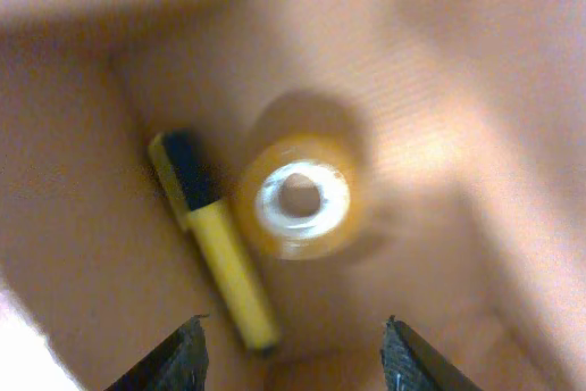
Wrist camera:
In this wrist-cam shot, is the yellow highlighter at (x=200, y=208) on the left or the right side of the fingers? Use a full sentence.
To line up with the yellow highlighter at (x=200, y=208), the gripper must shift left.
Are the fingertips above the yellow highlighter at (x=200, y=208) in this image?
No.
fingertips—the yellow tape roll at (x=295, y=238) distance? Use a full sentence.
The yellow tape roll at (x=295, y=238) lies roughly 7.8 centimetres from the fingertips.
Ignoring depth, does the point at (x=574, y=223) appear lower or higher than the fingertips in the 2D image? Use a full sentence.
The point at (x=574, y=223) is higher in the 2D image.
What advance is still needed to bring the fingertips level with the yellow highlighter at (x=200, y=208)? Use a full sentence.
The approach depth from the fingertips to the yellow highlighter at (x=200, y=208) is about 7.9 centimetres.
